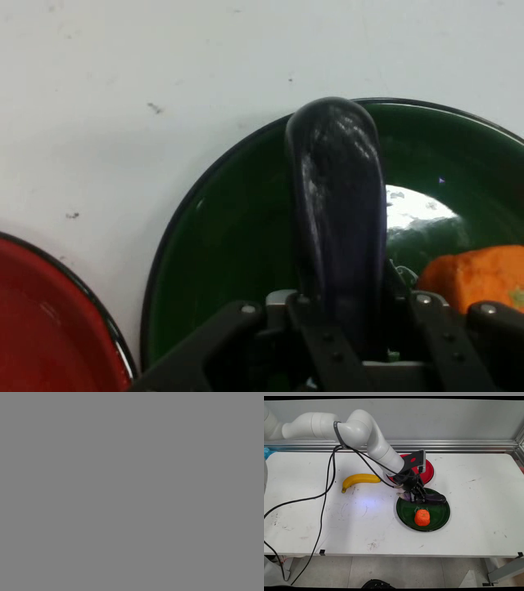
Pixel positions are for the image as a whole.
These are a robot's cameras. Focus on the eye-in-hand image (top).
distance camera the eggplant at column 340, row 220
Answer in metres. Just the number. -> 0.155
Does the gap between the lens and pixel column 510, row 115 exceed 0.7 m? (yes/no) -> no
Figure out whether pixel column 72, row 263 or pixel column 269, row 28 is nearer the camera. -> pixel column 72, row 263
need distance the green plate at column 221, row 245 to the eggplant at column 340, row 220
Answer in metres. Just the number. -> 0.108
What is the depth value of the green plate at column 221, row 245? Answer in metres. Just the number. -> 0.252
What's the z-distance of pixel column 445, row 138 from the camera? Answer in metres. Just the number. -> 0.259
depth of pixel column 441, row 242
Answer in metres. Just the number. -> 0.259
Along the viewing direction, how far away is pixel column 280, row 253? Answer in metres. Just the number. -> 0.258
